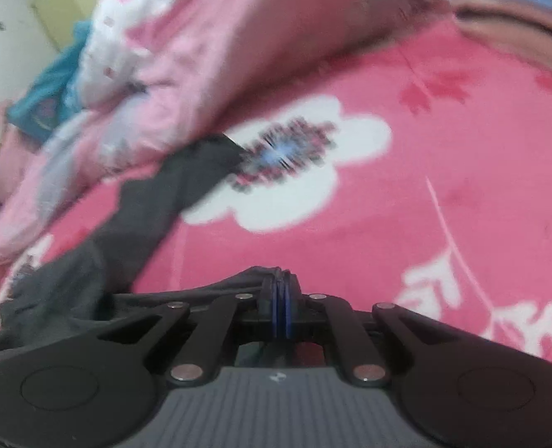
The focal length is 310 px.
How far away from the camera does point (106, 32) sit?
21.18 inches

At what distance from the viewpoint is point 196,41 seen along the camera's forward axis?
448 millimetres

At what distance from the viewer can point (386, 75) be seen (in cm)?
37.1

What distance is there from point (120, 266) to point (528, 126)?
0.403 metres

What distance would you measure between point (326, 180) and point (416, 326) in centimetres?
20.0

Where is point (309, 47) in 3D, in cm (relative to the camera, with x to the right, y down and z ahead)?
(5.2, -27.7, 42.9)

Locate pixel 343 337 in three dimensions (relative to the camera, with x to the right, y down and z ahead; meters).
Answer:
(0.016, 0.028, 0.071)

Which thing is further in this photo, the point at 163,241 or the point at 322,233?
the point at 163,241

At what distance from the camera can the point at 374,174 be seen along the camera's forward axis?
24.0 centimetres

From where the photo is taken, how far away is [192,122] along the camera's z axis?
1.446 ft

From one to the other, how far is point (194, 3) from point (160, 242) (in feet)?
1.573

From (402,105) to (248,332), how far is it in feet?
0.989

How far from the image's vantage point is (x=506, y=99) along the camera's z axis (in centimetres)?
22.7

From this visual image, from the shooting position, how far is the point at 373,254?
183 millimetres

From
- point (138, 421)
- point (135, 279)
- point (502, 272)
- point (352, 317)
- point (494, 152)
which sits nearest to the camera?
point (138, 421)

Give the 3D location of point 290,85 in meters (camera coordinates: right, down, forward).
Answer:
(0.023, -0.228, 0.474)

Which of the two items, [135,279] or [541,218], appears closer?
[541,218]

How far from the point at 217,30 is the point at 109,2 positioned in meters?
0.412

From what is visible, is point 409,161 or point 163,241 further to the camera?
point 163,241

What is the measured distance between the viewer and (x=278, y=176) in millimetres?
306

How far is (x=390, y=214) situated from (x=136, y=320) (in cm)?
17.3

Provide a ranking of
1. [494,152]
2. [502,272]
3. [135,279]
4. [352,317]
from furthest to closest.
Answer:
[135,279] > [494,152] > [502,272] > [352,317]

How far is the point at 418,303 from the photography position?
0.474 feet
